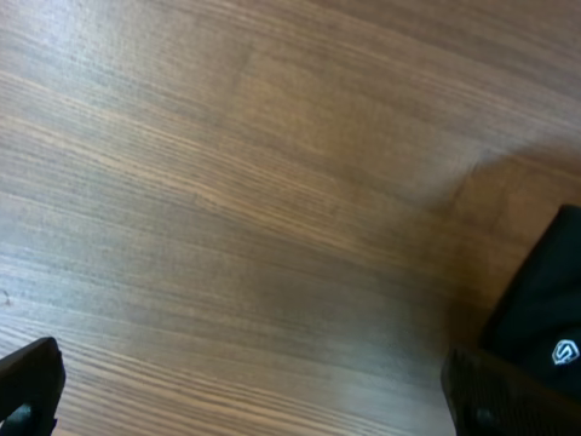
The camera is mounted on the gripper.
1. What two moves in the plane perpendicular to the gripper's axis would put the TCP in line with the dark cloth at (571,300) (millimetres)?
Move 208 mm to the right and 89 mm down.
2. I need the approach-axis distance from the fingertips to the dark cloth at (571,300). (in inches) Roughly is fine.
5 in along the approach axis.
